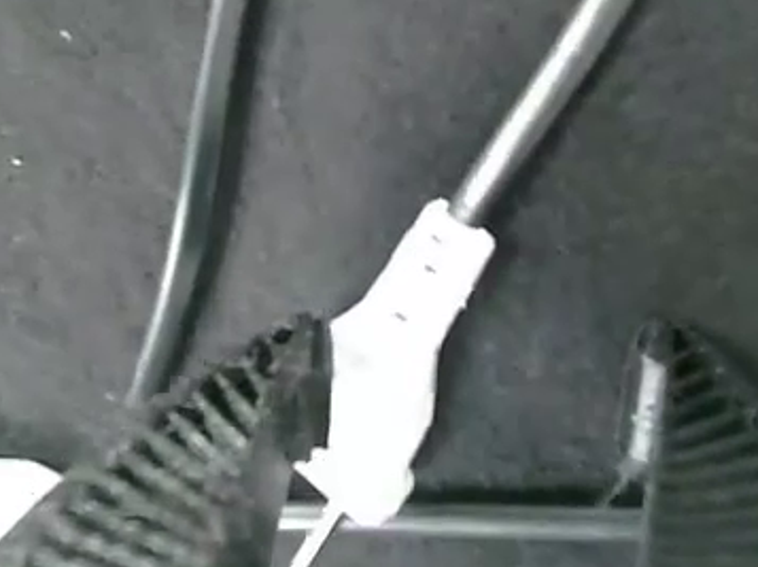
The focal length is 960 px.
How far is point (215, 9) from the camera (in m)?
0.12
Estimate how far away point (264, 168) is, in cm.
12.8
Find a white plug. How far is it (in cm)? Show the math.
Pixel: (391, 334)
Edge pixels: (334, 378), (432, 411)
Apparent size = sqrt((432 - 334)^2 + (411 - 378)^2) = 103 px
Actual size ≈ 1.4 cm
Distance from the camera = focal length * actual size / apparent size = 960 * 1.4 / 103 = 13.0 cm
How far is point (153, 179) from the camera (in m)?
0.13
